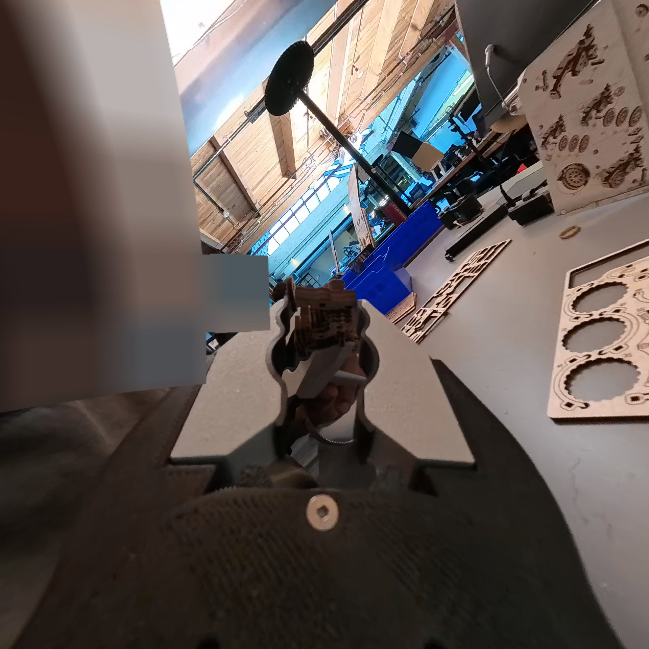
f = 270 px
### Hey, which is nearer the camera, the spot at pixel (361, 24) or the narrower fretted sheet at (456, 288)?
narrower fretted sheet at (456, 288)

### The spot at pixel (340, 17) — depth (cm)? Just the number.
335.6

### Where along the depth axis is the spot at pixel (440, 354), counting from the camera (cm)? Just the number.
32.5

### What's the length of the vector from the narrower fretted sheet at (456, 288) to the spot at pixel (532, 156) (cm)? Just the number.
227.0

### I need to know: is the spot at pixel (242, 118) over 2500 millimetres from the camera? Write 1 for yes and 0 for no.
1

